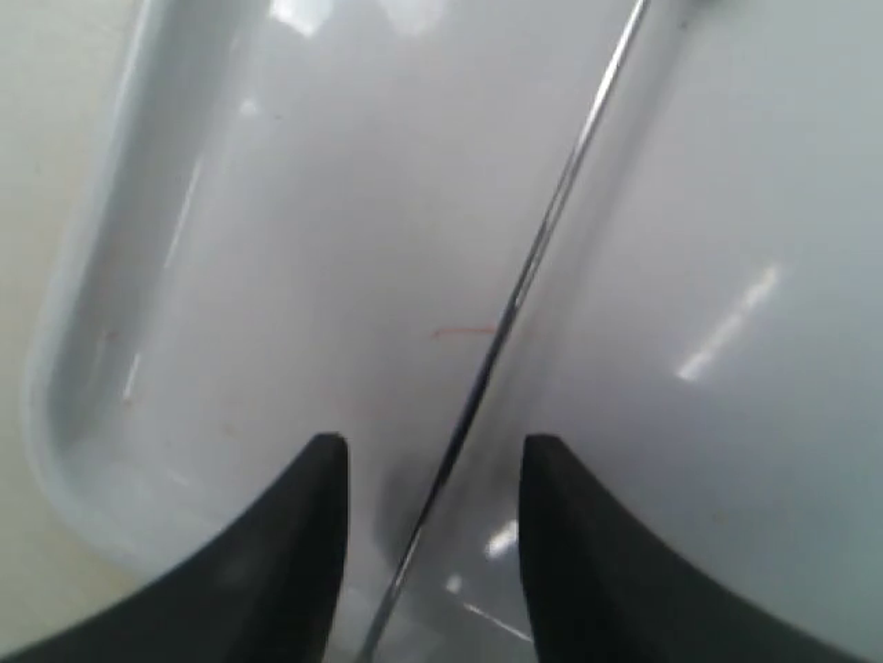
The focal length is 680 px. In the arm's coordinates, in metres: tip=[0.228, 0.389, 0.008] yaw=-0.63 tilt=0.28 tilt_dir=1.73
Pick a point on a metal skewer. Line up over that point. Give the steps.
Metal skewer: pixel (621, 54)
Where the gripper would land: (447, 460)
Error right in the picture ≈ 0.027 m
Error up in the picture ≈ 0.074 m
Picture right, in the arm's axes = (cos(yaw), sin(yaw)) = (cos(-0.63), sin(-0.63)) = (0.808, -0.589)
Picture up, in the arm's axes = (-sin(yaw), cos(yaw)) = (0.589, 0.808)
Move = error right × picture right + error up × picture up = 0.027 × (0.808, -0.589) + 0.074 × (0.589, 0.808) = (0.065, 0.044) m
New position = tip + move = (0.228, 0.389) + (0.065, 0.044) = (0.293, 0.433) m
Distance to move = √(0.065² + 0.044²) = 0.078 m
Lined up before the move (within 0.02 m)? 0.078 ≥ 0.02, so no
